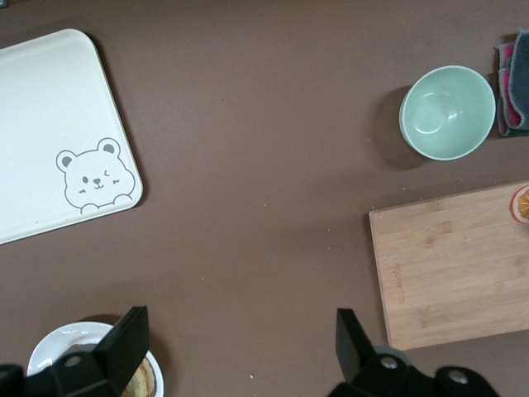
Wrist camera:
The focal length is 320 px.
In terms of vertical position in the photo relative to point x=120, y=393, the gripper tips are further up.
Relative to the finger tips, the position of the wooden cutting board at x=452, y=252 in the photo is higher.
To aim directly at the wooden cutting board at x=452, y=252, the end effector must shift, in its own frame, down.
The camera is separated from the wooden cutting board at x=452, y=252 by 49 centimeters.
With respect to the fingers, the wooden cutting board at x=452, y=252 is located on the right.
